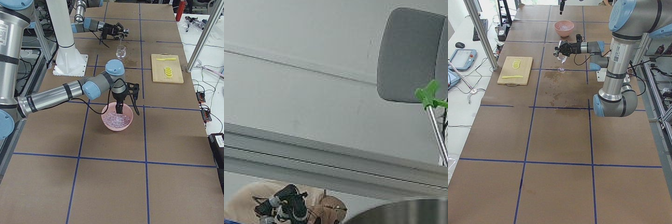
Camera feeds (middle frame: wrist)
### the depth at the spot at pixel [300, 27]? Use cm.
Close to 272.3 centimetres.

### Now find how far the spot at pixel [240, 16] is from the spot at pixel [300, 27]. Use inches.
My estimate is 12.2 inches.

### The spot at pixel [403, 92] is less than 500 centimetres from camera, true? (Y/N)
Y

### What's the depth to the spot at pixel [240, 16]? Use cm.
The spot at pixel [240, 16] sits about 269.9 centimetres away.

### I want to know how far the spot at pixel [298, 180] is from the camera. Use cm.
It's roughly 66.6 centimetres from the lens.

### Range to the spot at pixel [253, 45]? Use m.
It's 2.680 metres away.

